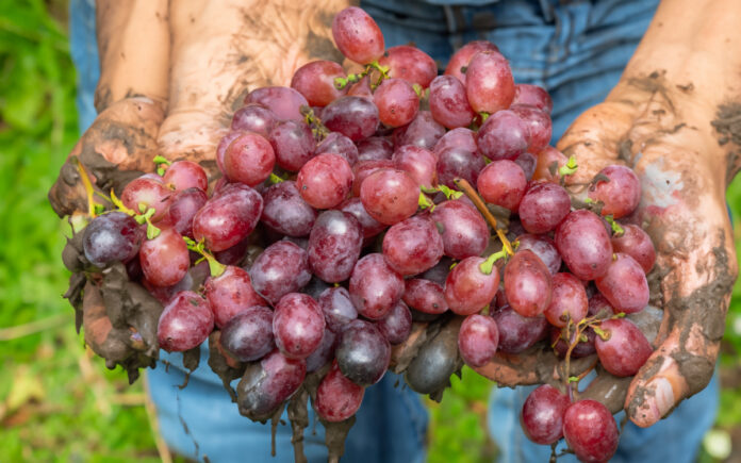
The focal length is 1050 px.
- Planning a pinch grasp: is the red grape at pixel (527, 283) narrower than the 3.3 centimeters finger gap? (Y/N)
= Y.
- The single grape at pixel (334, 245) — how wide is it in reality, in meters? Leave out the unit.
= 0.017
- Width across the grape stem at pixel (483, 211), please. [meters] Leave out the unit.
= 0.003
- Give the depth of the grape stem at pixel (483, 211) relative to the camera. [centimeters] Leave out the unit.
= 37.0
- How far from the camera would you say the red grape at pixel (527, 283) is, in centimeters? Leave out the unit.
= 34.7
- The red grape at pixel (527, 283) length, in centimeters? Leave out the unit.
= 2.2
